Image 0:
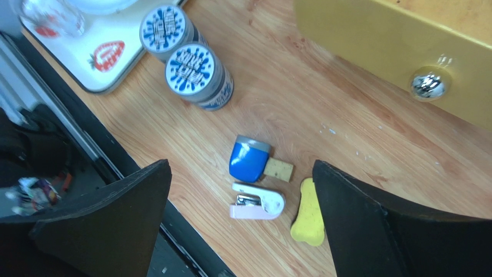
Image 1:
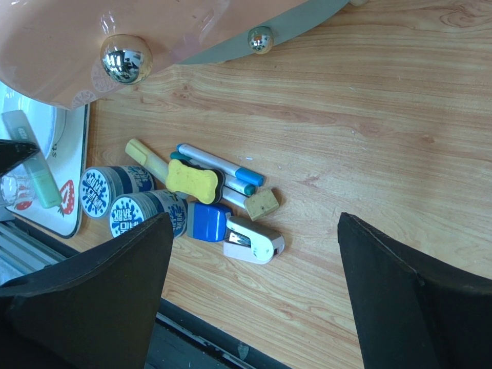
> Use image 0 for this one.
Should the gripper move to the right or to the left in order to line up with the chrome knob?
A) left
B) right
B) right
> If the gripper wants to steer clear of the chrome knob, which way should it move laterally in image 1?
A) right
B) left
A) right
